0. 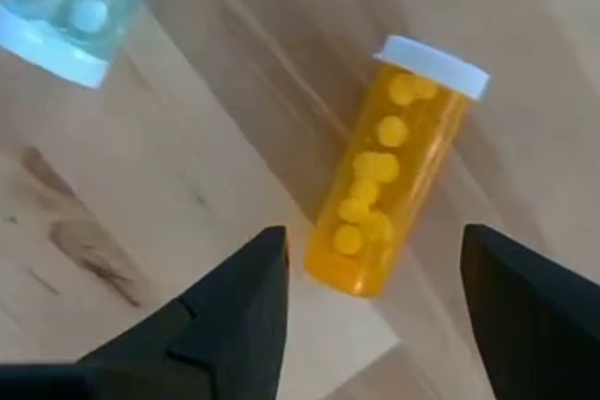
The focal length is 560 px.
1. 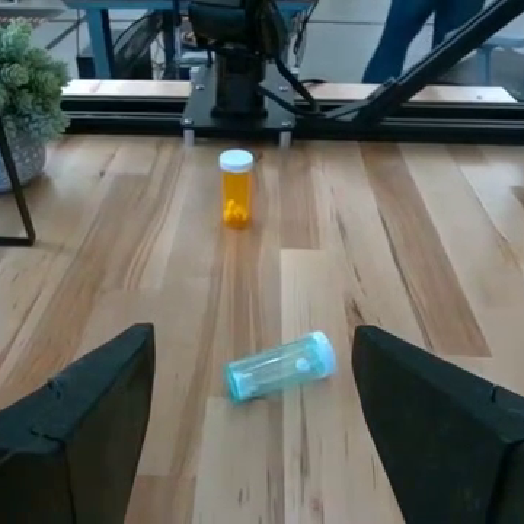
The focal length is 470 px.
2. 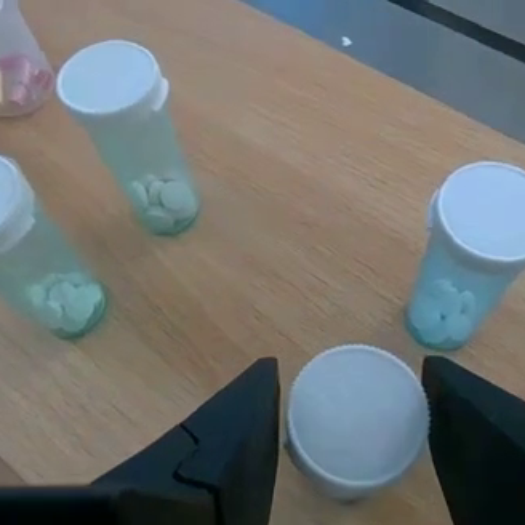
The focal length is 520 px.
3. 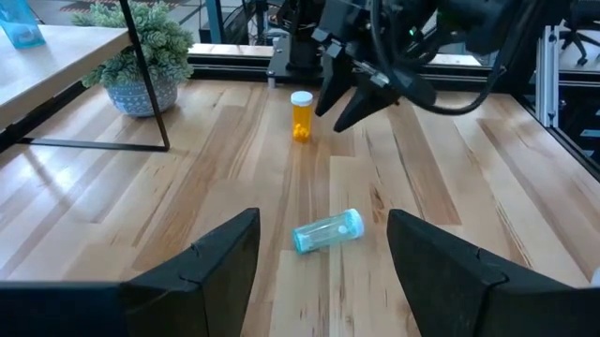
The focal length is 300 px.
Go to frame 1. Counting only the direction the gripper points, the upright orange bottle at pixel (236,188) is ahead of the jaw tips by 28.8 cm.
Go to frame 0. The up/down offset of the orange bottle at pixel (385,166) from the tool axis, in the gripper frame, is 0.7 cm up.
